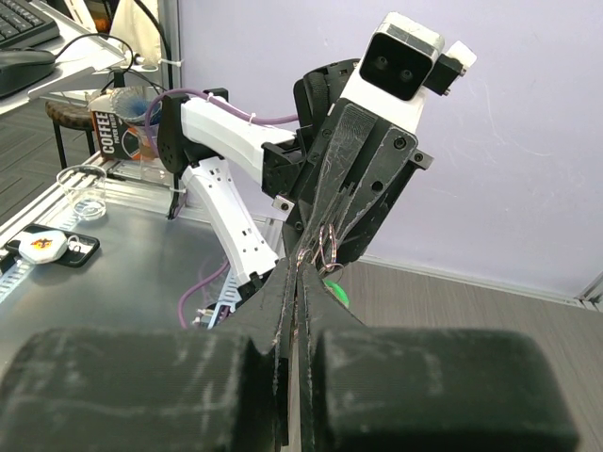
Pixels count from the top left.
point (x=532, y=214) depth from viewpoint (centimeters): 78.5
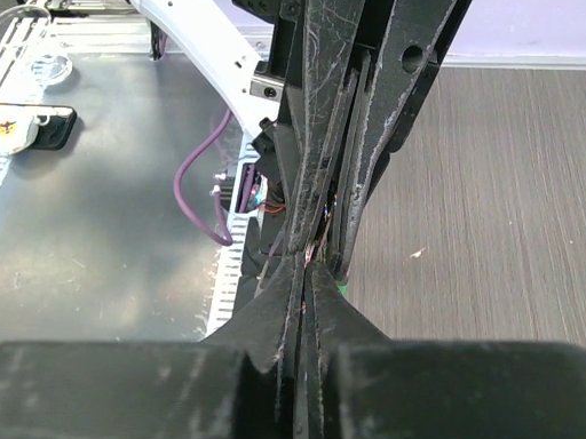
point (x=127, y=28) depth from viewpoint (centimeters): 78.0
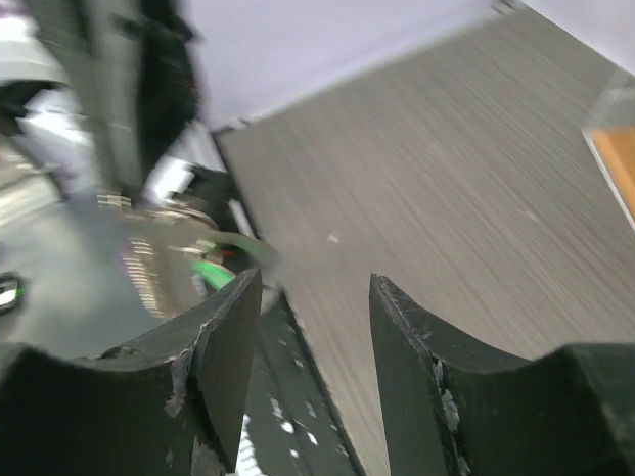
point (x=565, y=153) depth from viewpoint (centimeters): 63.1
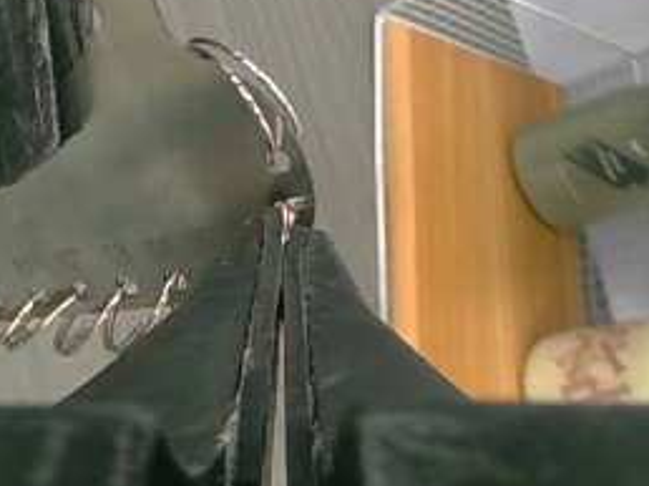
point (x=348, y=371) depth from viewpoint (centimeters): 8.9
